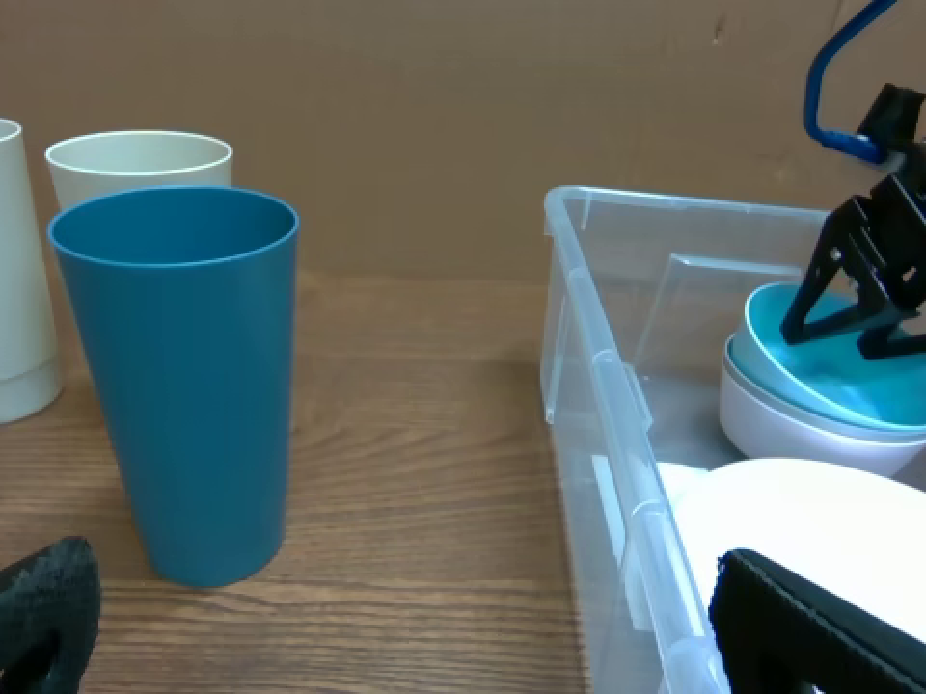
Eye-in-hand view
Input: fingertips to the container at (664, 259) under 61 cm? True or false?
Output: True.
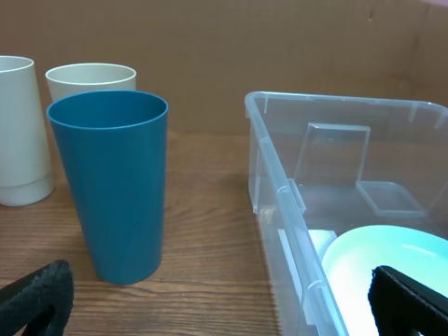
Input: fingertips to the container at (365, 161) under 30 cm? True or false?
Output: False.
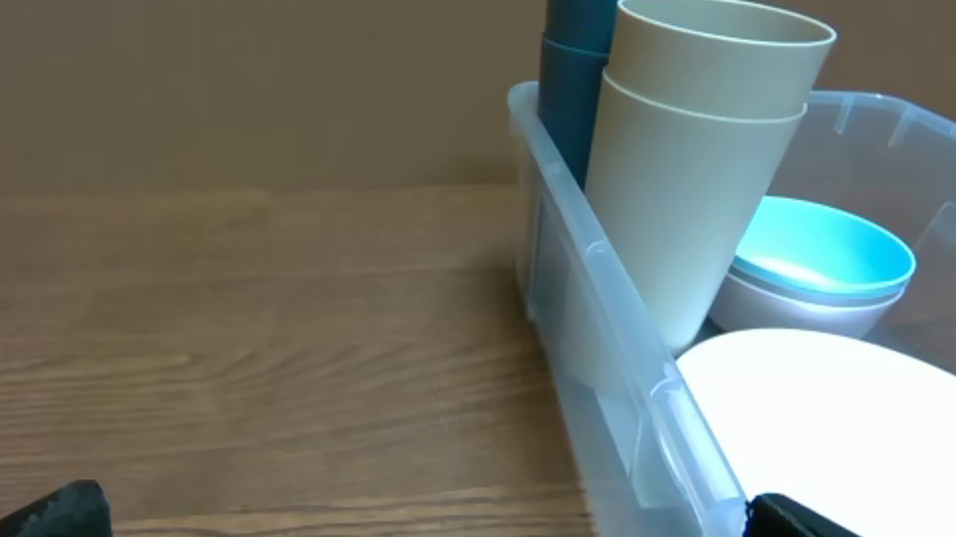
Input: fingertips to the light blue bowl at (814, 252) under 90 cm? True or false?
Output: True.
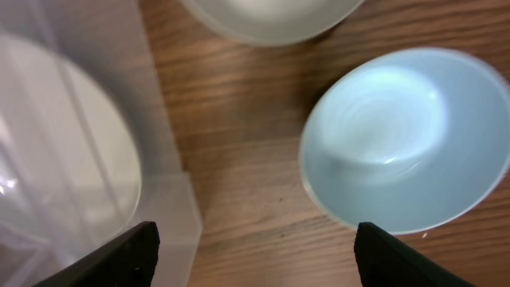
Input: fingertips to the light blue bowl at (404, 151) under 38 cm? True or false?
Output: True.
